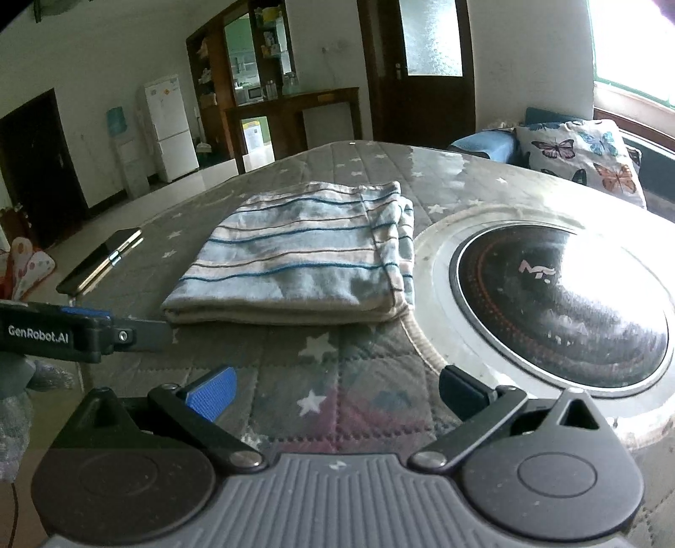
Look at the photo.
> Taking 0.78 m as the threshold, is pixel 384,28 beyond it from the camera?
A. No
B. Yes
B
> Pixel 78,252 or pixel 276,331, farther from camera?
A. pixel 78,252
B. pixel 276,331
A
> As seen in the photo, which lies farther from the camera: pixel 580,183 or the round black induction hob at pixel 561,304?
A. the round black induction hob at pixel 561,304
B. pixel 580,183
B
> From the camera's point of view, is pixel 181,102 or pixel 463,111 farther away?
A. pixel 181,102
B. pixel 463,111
A
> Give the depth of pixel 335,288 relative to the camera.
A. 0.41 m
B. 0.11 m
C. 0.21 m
C
